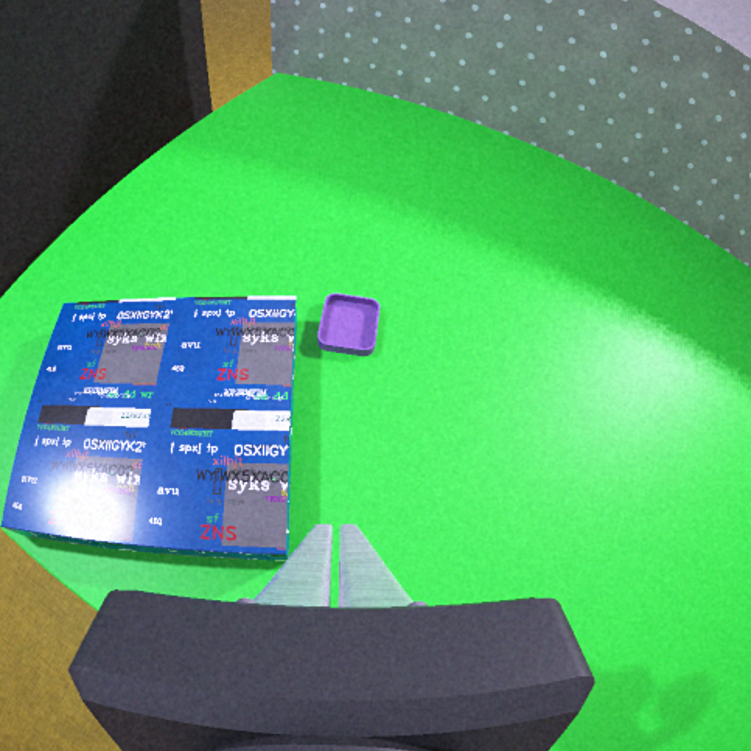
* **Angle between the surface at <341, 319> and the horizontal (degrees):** 0 degrees
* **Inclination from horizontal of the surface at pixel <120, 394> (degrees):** 0 degrees
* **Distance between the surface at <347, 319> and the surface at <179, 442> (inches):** 8 in
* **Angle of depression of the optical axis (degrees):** 59 degrees
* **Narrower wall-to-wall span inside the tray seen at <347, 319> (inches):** 2 in
